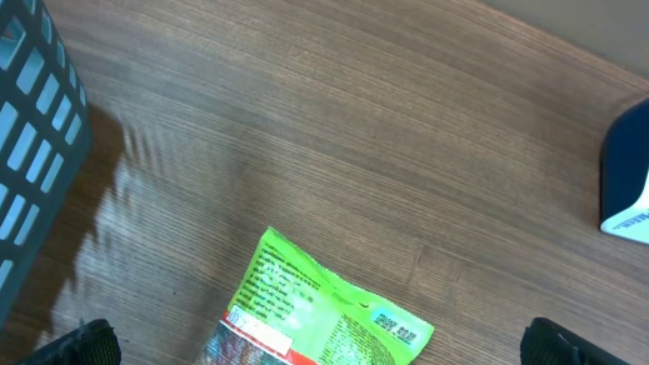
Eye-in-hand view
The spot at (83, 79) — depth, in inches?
~13.7 inches.
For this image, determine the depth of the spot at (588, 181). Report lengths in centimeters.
~39.1 centimeters.
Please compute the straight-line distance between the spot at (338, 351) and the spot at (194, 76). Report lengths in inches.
~10.3 inches.
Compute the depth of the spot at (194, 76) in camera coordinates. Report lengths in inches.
~14.4 inches.
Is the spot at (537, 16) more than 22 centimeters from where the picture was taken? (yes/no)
Yes.
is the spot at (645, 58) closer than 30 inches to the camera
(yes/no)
Yes.
